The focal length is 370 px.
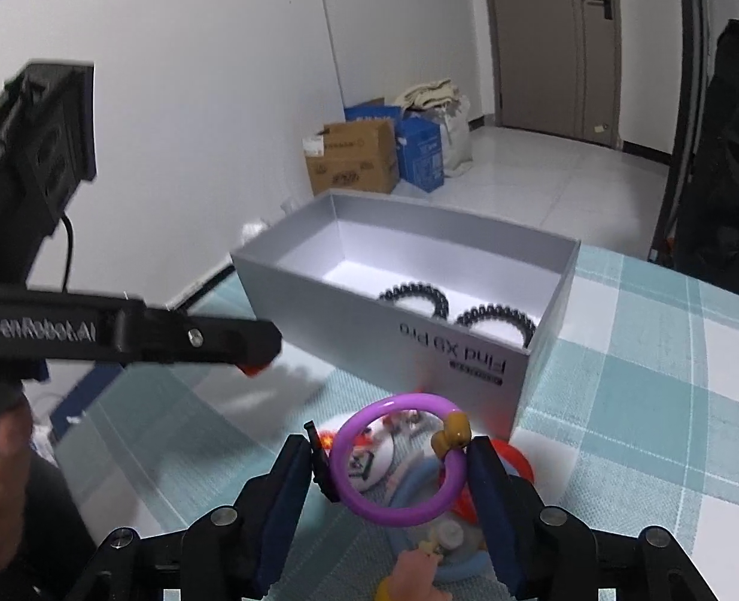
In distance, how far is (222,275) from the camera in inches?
41.35

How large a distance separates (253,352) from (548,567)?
0.395 feet

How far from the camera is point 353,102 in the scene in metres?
1.305

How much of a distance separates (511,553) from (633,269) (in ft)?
0.890

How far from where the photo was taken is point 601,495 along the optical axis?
12.1 centimetres

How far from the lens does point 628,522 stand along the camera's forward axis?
0.107 m

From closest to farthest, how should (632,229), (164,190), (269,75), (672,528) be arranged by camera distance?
(672,528) < (164,190) < (269,75) < (632,229)

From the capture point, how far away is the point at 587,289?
0.759ft

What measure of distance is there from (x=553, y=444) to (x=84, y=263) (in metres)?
0.992

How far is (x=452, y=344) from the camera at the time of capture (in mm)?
138

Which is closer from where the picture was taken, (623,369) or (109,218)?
(623,369)

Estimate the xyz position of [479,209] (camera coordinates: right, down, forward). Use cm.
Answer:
(38.9, -33.4, 126.1)

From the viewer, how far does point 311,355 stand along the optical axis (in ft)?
0.725

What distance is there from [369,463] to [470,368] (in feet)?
0.206

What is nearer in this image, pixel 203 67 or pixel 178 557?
pixel 178 557

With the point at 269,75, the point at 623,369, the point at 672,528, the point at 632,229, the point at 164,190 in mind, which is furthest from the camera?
the point at 632,229

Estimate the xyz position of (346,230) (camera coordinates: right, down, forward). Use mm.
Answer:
(-18, -54, 280)

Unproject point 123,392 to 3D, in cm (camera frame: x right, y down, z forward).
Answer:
(-18.1, 6.0, 22.0)

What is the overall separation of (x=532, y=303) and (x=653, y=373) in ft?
0.286

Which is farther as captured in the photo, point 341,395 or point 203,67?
point 203,67

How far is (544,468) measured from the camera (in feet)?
0.458

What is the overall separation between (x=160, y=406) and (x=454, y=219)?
0.221 metres

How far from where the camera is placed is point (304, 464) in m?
0.101
